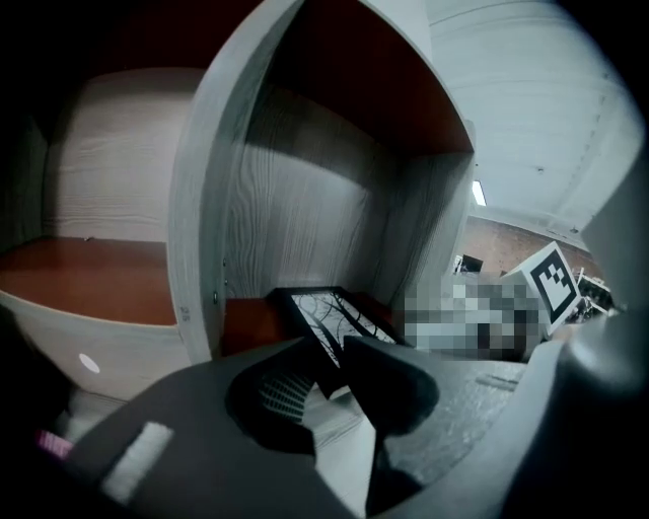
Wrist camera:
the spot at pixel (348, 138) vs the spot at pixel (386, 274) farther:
the spot at pixel (386, 274)
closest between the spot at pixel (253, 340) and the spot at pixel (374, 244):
the spot at pixel (253, 340)
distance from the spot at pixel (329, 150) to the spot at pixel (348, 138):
1.5 in
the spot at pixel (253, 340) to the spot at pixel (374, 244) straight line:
9.2 in
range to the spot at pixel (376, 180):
8.7 in
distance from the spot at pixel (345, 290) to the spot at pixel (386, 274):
3.2 in
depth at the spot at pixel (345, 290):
10.4 in
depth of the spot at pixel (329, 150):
6.7 in
